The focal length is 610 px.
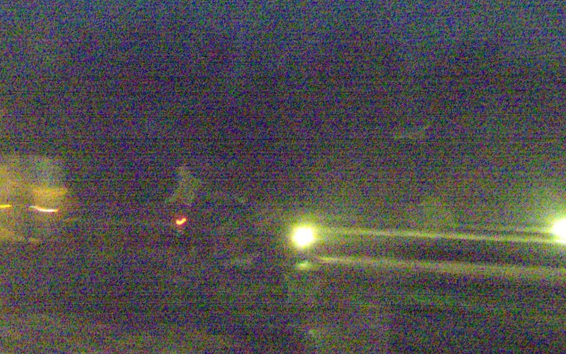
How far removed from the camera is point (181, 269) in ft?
48.7

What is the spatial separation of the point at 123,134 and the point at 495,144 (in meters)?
36.3

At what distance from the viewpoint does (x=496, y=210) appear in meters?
46.5

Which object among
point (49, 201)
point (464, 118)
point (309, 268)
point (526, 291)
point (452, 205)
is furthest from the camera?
point (464, 118)

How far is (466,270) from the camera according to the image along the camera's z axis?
1487 centimetres

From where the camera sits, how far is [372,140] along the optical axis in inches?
2024

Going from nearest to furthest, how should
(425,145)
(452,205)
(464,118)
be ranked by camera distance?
1. (452,205)
2. (425,145)
3. (464,118)

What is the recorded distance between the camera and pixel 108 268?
14.6 metres

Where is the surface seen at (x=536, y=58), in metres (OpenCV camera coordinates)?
(25.90, -11.81, 65.06)

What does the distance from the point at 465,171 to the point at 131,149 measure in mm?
33554

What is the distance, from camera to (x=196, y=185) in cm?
4764

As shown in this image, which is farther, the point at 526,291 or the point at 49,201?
the point at 49,201

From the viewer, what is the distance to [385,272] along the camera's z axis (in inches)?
643

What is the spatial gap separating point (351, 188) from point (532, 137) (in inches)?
725

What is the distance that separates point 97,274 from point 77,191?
25730 mm

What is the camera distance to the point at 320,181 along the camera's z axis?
153ft

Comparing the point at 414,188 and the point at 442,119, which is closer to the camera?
the point at 414,188

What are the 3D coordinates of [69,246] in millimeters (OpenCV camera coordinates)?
(-5273, 1676, 14584)

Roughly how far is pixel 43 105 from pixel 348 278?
208 ft

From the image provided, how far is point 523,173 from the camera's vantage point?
54.0m

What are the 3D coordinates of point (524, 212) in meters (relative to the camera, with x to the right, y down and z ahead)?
(18.19, 2.63, 47.92)

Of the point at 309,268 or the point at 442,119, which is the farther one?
the point at 442,119

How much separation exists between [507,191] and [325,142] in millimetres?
28320
